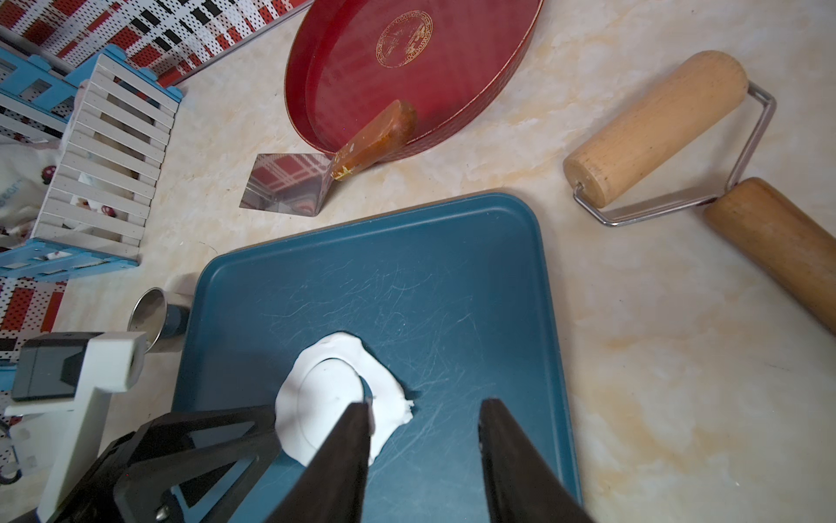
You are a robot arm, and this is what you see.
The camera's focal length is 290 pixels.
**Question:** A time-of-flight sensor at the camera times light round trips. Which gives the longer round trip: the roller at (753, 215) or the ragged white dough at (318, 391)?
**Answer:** the ragged white dough

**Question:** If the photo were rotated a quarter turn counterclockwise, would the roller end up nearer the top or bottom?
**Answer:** top

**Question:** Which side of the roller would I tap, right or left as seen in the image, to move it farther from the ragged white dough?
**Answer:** left

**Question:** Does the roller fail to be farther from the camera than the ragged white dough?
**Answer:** yes

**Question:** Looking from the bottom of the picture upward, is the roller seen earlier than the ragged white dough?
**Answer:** no

